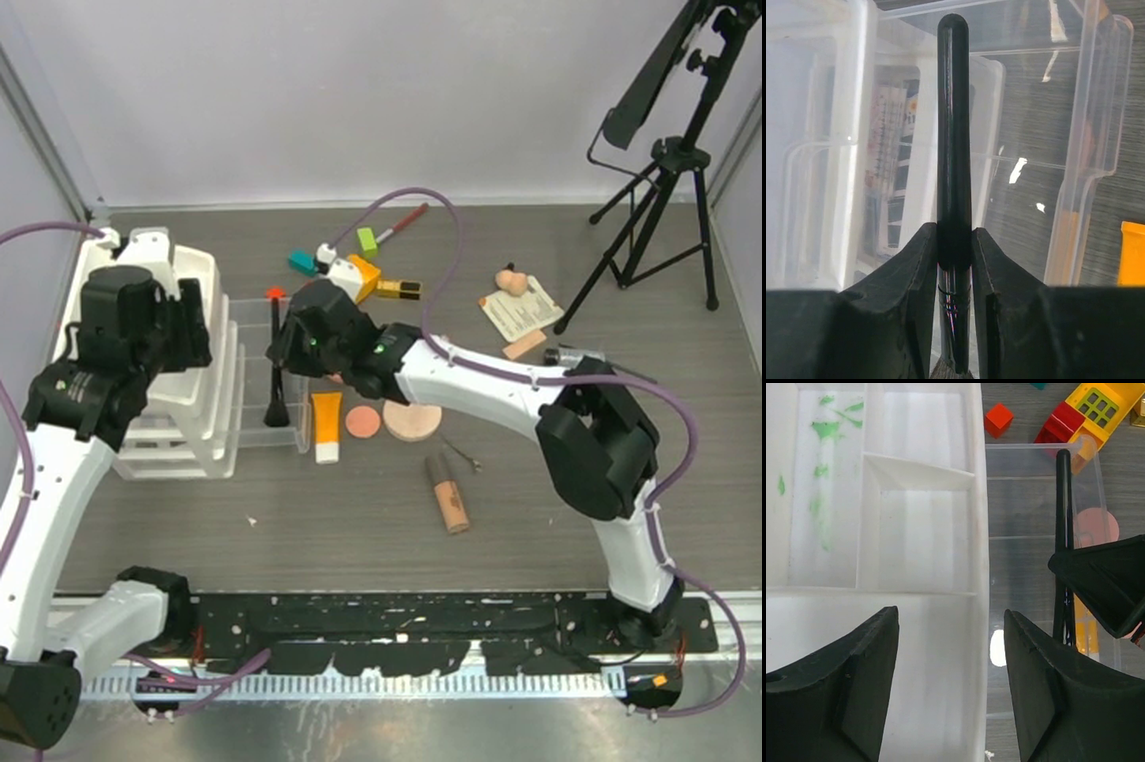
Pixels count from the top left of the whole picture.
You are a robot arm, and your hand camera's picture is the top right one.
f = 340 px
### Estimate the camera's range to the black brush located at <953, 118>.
12.2 centimetres.

